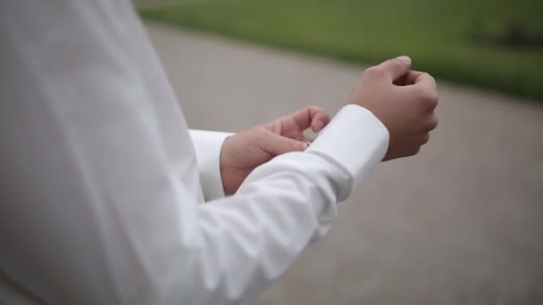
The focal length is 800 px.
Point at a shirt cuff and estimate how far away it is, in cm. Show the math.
Location: (353, 142)
Edges: (306, 152), (386, 127)
Apparent size = sqrt((386 - 306)^2 + (152 - 127)^2) = 84 px
True size ≈ 8.0 cm
Depth = focal length * true size / apparent size = 800 * 8.0 / 84 = 76.2 cm
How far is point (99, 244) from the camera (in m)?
0.644
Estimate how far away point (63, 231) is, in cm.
64.4
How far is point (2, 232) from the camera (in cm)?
66.7
